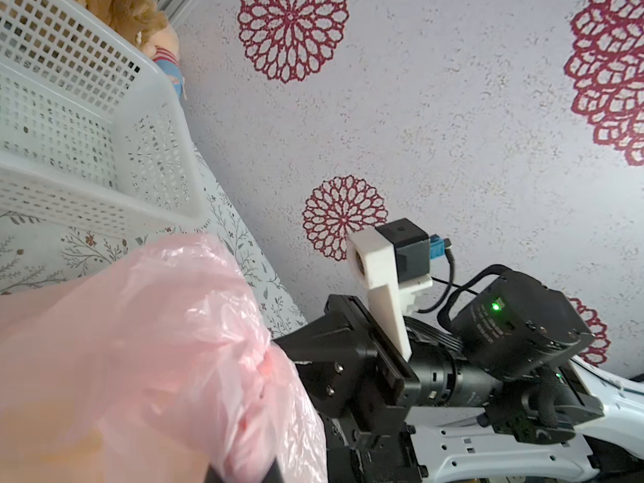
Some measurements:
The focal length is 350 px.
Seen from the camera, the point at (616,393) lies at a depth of 15 inches.
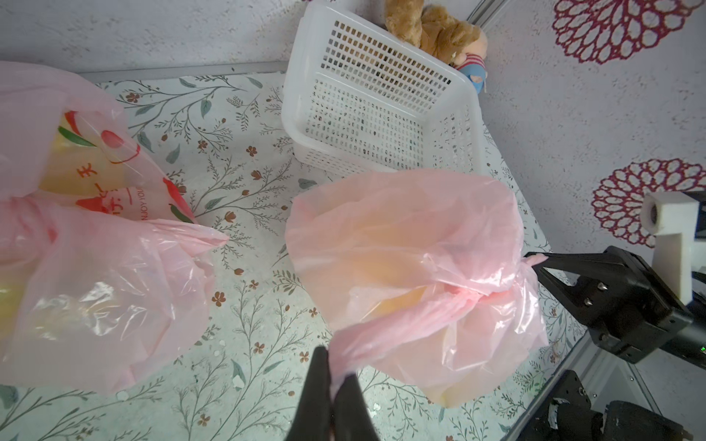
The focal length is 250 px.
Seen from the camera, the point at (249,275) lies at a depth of 13 inches.
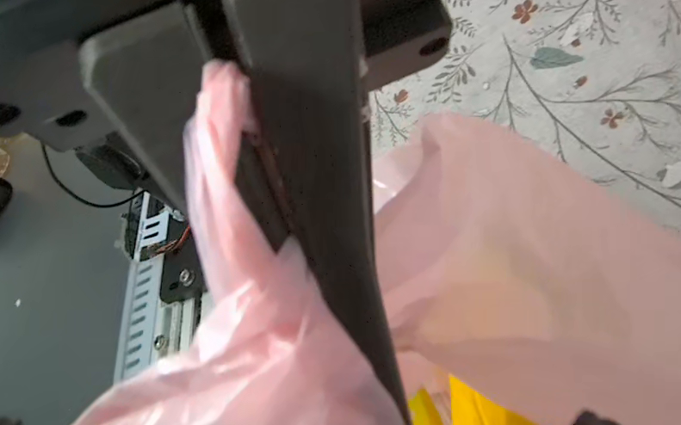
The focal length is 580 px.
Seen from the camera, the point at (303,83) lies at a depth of 3 inches.
